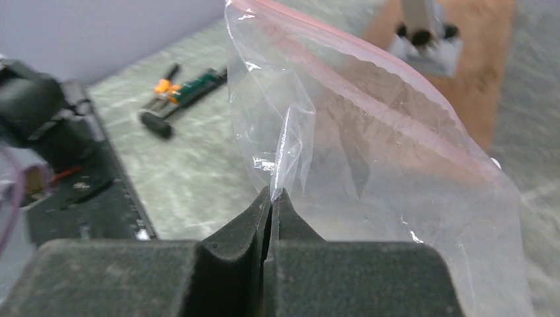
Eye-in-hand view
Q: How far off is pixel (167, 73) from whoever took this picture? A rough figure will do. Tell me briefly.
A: The z-distance from the camera to pixel (167, 73) is 22 in.
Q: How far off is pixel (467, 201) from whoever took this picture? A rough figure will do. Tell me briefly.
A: The z-distance from the camera to pixel (467, 201) is 11 in.
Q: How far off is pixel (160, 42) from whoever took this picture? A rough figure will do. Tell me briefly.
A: The z-distance from the camera to pixel (160, 42) is 28 in.
